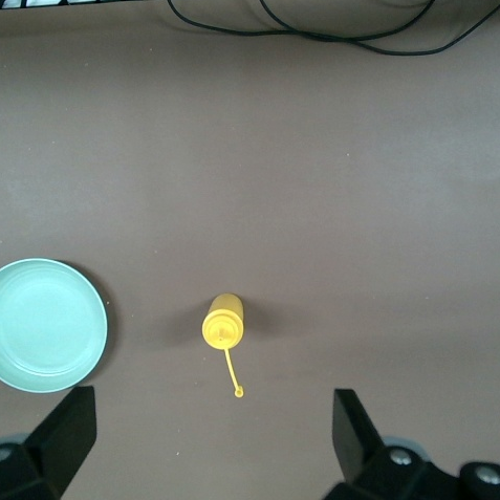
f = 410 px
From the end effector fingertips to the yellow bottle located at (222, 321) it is 0.297 m.
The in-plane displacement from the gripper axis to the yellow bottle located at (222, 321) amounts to 0.011 m left and 0.055 m down.
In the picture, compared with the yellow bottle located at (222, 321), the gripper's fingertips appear lower.
